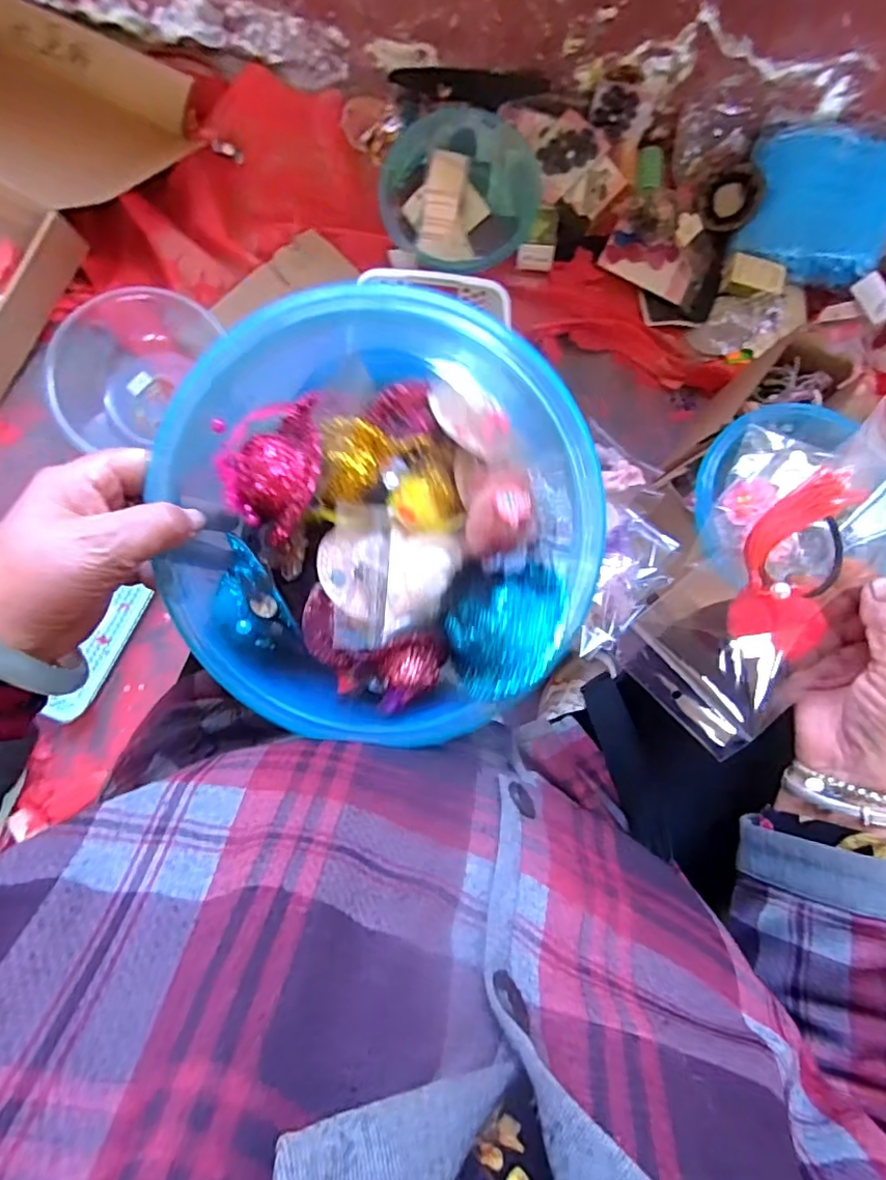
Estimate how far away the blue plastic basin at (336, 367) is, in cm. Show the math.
Edge pixels: (386, 281), (389, 747)
Actual size: about 24.2 cm
Size in pixels = sqrt((389 - 386)^2 + (747 - 281)^2) = 466 px
Focal length: about 580 px
Depth = focal length * actual size / size in pixels = 580 * 24.2 / 466 = 30.1 cm
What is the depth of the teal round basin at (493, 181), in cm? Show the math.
Edge pixels: (460, 103), (460, 274)
Actual size: about 25.4 cm
Size in pixels = 274 - 103 = 171 px
Depth = focal length * actual size / size in pixels = 580 * 25.4 / 171 = 86.2 cm
